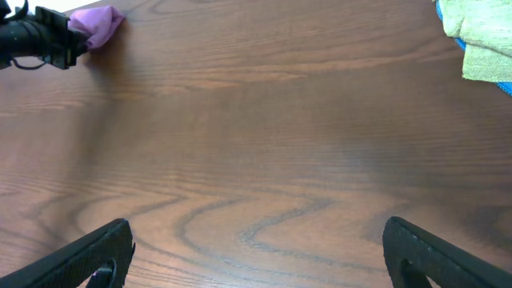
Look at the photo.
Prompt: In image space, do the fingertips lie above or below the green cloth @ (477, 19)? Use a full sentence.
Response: The fingertips appear below the green cloth @ (477, 19) in the picture.

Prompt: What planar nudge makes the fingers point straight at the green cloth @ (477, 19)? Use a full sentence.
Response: You point straight at the green cloth after moving 245 millimeters to the right and 77 millimeters up.

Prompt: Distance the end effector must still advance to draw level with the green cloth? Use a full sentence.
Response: To be level with the green cloth, the gripper must still advance 245 millimeters.

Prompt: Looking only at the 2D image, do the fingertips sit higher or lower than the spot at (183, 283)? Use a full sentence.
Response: In the 2D image, the fingertips appear higher than the spot at (183, 283).

